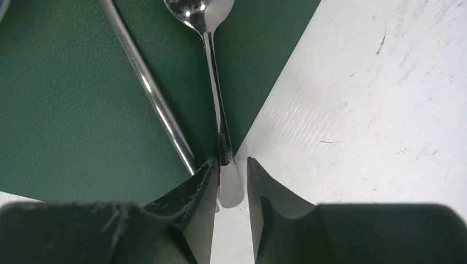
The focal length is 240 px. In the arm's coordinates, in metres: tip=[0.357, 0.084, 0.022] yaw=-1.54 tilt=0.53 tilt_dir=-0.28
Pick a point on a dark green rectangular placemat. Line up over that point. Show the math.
Dark green rectangular placemat: pixel (88, 151)
Going straight down, the gripper lands at: (230, 159)
Gap right in the picture ≈ -0.084 m
Gap up in the picture ≈ 0.013 m
Picture right, in the arm's axes = (cos(yaw), sin(yaw)) = (cos(-1.54), sin(-1.54)) = (0.031, -1.000)
Picture up, in the arm's axes = (-sin(yaw), cos(yaw)) = (1.000, 0.031)
Move = gap right × picture right + gap up × picture up = -0.084 × (0.031, -1.000) + 0.013 × (1.000, 0.031) = (0.010, 0.084) m
Goal = tip + move = (0.357, 0.084) + (0.010, 0.084) = (0.367, 0.168) m
Length of the move = √(0.010² + 0.084²) = 0.085 m
Lined up before moving (within 0.02 m)? 0.085 ≥ 0.02, so no
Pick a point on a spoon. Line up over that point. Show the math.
Spoon: pixel (201, 14)
Going straight down, the gripper lands at: (230, 159)
Gap right in the picture ≈ -0.014 m
Gap up in the picture ≈ 0.083 m
Picture right, in the arm's axes = (cos(yaw), sin(yaw)) = (cos(-1.54), sin(-1.54)) = (0.031, -1.000)
Picture up, in the arm's axes = (-sin(yaw), cos(yaw)) = (1.000, 0.031)
Move = gap right × picture right + gap up × picture up = -0.014 × (0.031, -1.000) + 0.083 × (1.000, 0.031) = (0.083, 0.017) m
Goal = tip + move = (0.357, 0.084) + (0.083, 0.017) = (0.440, 0.101) m
Length of the move = √(0.083² + 0.017²) = 0.085 m
Lined up before moving (within 0.02 m)? 0.085 ≥ 0.02, so no
